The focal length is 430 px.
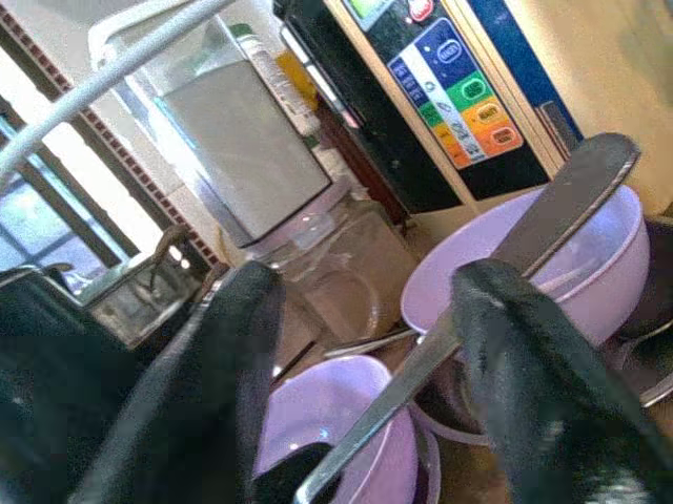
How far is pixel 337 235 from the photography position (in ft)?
1.19

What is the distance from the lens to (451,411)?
23.5 centimetres

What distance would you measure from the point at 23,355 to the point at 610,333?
0.41m

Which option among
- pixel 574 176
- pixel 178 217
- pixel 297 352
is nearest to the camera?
pixel 574 176

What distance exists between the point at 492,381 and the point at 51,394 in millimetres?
378

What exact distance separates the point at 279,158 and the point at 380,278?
0.461 feet

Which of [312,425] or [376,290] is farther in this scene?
[376,290]

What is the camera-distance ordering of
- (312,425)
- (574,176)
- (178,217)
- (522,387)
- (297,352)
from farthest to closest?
(178,217), (297,352), (312,425), (574,176), (522,387)

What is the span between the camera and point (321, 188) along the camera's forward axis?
1.273 feet

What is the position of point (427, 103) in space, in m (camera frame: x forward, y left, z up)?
(0.321, -0.070, 0.109)

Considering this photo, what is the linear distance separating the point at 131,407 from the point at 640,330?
21.9cm

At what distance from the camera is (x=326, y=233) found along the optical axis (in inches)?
14.07

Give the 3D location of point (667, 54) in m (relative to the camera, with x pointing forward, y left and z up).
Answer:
(0.275, -0.217, 0.126)

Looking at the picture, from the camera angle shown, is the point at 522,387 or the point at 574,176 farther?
the point at 574,176

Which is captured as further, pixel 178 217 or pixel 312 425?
pixel 178 217

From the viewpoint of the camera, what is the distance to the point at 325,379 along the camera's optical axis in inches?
11.37

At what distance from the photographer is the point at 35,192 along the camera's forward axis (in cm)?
83.2

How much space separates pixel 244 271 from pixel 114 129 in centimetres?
88.6

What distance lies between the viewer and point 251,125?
0.37m

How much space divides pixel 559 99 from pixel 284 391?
10.18 inches

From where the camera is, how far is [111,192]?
34.09 inches

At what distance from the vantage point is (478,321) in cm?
8.5

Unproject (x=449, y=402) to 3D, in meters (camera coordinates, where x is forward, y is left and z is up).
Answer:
(0.245, -0.067, -0.091)
